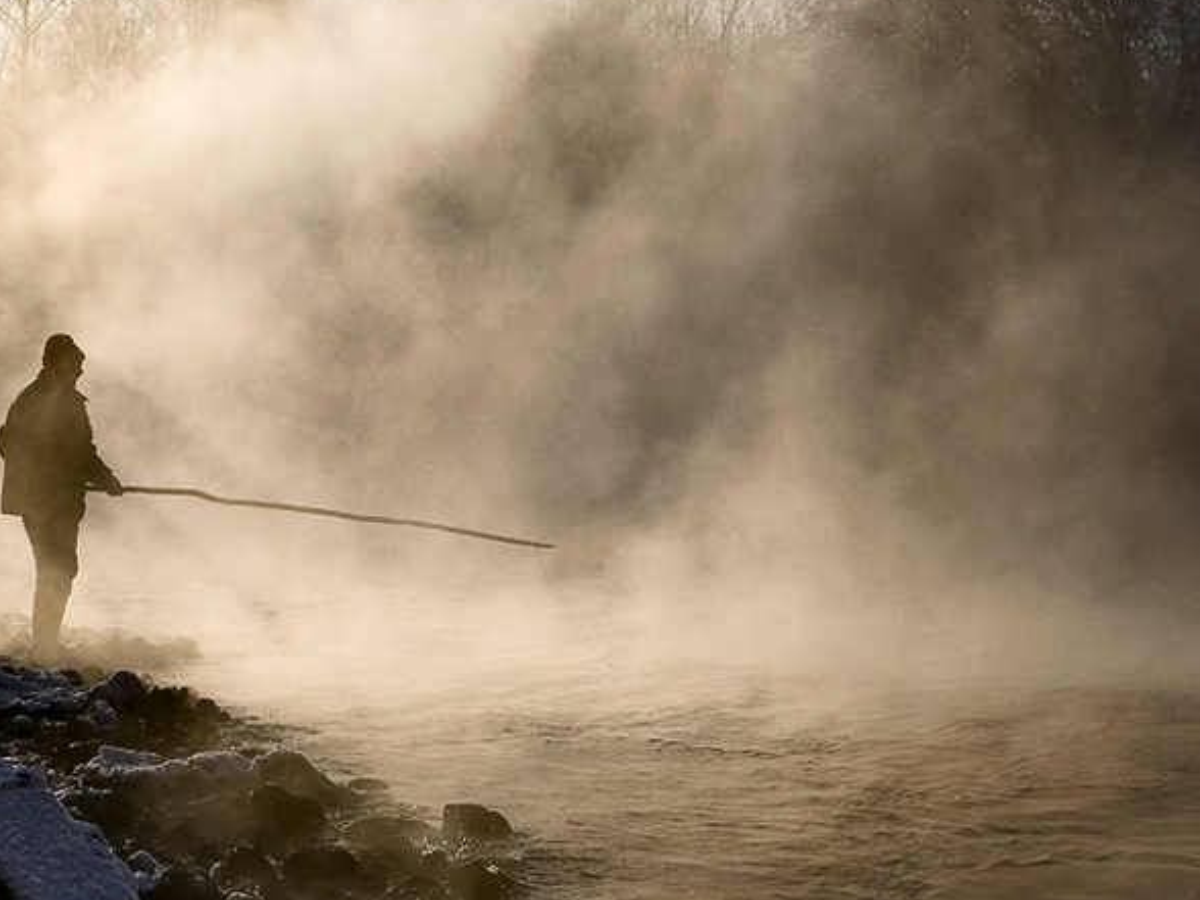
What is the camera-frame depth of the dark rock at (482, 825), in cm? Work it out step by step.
Edge pixels: (442, 828), (510, 825)
Real span across the line of sight ≈ 26.7 cm
Span in the image = √((510 − 442)² + (828 − 825)²) = 68 px
Focal length ≈ 1640 px
Depth = focal length × real span ÷ span in the image = 1640 × 26.7 ÷ 68 = 643.9 cm
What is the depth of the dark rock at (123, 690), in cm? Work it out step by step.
Edge pixels: (106, 703), (138, 675)
Real span across the line of sight ≈ 22.7 cm
Span in the image = √((138 − 106)² + (703 − 675)²) = 43 px
Depth = focal length × real span ÷ span in the image = 1640 × 22.7 ÷ 43 = 865.8 cm
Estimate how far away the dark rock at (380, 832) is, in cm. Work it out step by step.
Edge pixels: (339, 834), (430, 827)
Real span across the line of sight ≈ 34.8 cm
Span in the image = √((430 − 339)² + (834 − 827)²) = 91 px
Depth = focal length × real span ÷ span in the image = 1640 × 34.8 ÷ 91 = 627.2 cm
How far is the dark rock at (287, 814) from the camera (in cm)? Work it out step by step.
Edge pixels: (248, 800), (325, 827)
Real span across the line of sight ≈ 31.7 cm
Span in the image = √((325 − 248)² + (827 − 800)²) = 82 px
Depth = focal length × real span ÷ span in the image = 1640 × 31.7 ÷ 82 = 634.0 cm
